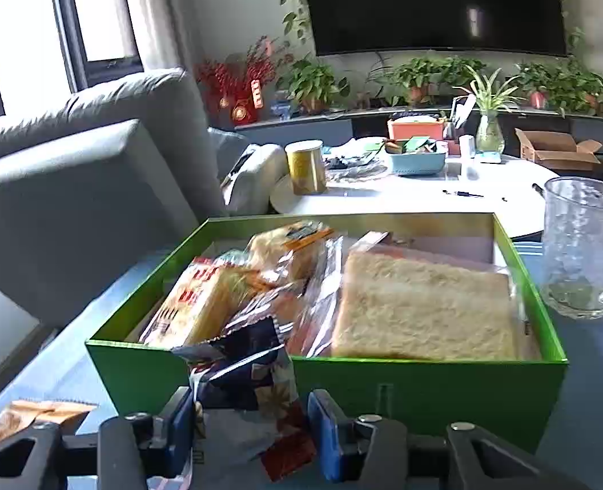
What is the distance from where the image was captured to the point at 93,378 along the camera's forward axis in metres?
0.303

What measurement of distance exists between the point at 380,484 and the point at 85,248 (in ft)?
2.263

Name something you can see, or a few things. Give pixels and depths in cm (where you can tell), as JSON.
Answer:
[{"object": "round white table", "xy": [419, 192], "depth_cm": 92.5}, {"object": "green box", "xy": [419, 392], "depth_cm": 19.0}, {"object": "clear glass mug", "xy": [590, 249]}]

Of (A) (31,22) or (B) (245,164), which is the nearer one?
(B) (245,164)

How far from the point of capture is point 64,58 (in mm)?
1595

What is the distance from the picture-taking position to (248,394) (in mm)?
116

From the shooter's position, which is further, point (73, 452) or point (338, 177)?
point (338, 177)

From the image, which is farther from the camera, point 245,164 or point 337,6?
point 337,6

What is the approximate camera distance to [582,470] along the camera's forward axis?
17.3 centimetres

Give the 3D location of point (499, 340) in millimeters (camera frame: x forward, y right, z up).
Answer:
(205, 107, -47)

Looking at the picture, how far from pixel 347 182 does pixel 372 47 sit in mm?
1644

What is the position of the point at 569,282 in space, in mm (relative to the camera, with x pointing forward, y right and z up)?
(293, 217, -23)

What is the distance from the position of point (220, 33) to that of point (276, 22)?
0.349 metres

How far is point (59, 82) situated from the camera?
158.5 cm

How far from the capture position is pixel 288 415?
0.118 metres

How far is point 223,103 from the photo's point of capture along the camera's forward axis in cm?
236.4

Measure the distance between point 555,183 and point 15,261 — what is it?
0.847 metres

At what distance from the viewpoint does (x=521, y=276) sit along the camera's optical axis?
256mm
